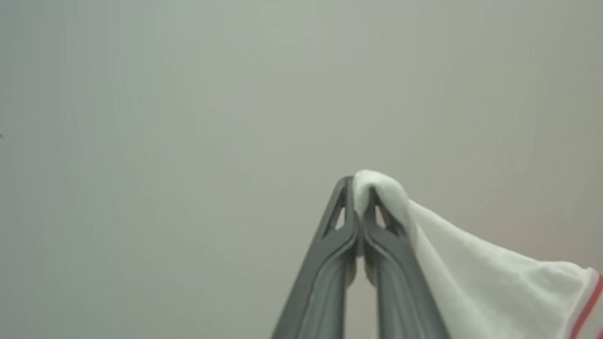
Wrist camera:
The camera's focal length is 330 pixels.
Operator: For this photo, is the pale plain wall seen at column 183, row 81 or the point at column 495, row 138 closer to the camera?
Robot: the point at column 495, row 138
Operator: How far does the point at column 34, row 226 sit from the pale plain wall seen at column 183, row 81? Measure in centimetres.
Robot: 29.1 cm
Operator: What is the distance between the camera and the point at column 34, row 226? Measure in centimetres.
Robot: 50.1 cm
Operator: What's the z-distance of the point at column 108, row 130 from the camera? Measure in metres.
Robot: 0.502 m
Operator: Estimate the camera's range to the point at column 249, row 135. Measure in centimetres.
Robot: 46.3 cm
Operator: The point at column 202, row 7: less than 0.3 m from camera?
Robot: no
